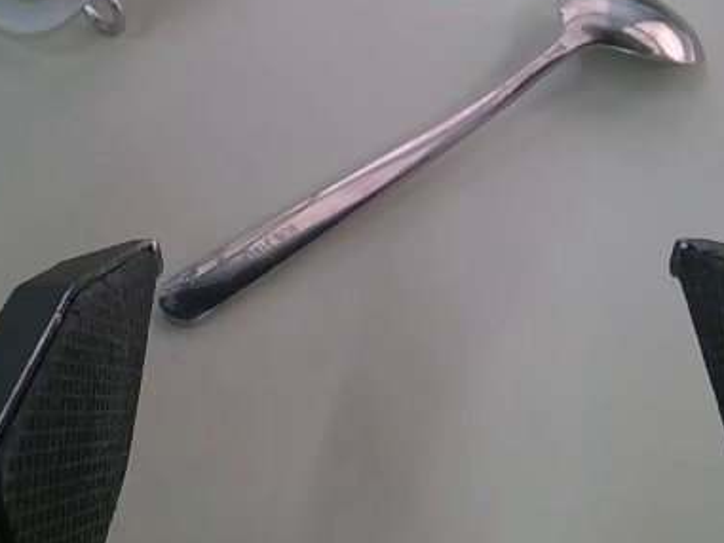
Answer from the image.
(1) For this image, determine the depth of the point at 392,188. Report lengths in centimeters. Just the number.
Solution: 19
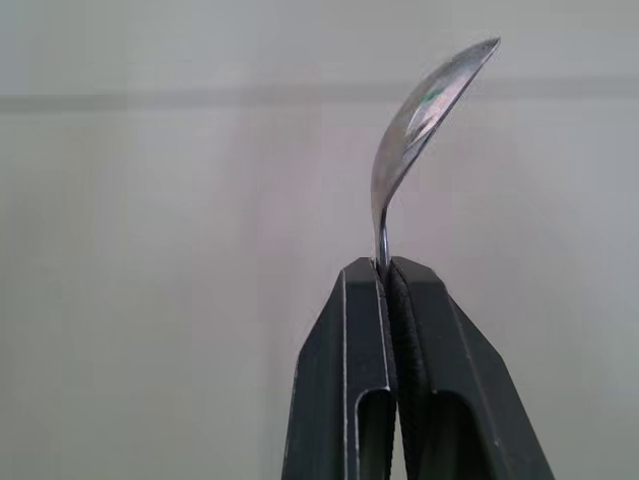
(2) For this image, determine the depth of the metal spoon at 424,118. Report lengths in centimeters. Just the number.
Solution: 9
